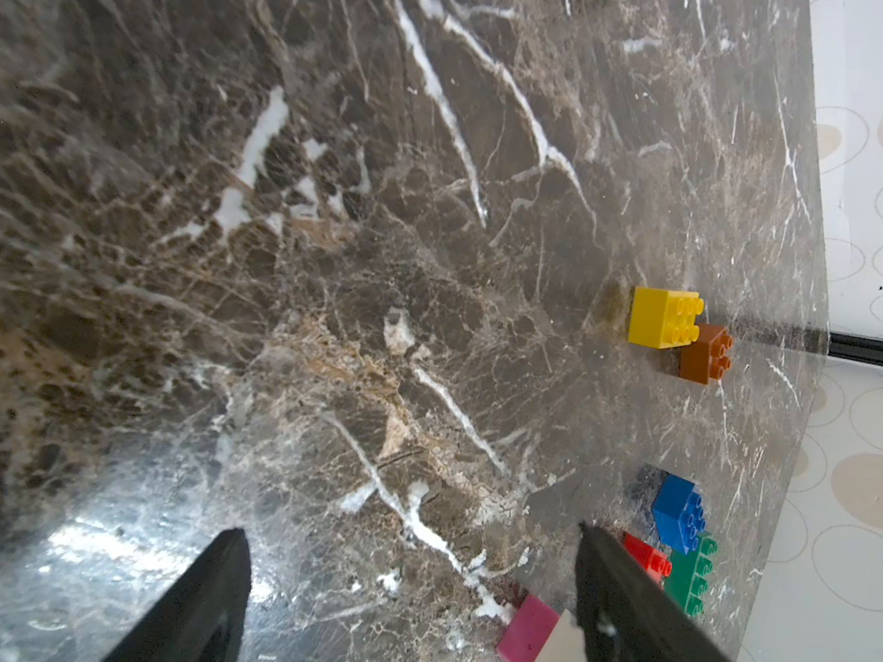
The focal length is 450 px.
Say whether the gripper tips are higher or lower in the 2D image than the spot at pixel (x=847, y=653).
In the 2D image, the gripper tips appear higher than the spot at pixel (x=847, y=653).
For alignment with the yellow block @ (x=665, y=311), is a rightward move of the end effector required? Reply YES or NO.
YES
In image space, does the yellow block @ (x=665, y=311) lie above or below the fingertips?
In the picture, the yellow block @ (x=665, y=311) is above the fingertips.
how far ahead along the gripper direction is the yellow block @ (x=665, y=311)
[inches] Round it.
Depth-wise, along the approach, the yellow block @ (x=665, y=311) lies in front of the fingers by 6 in.
